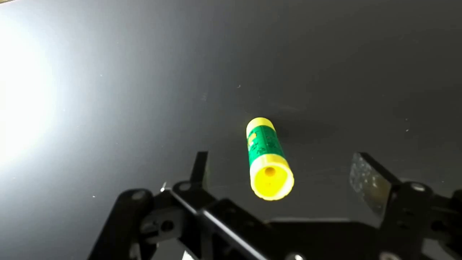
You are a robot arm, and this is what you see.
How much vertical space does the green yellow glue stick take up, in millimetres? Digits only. 107
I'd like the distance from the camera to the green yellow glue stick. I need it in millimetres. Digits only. 214
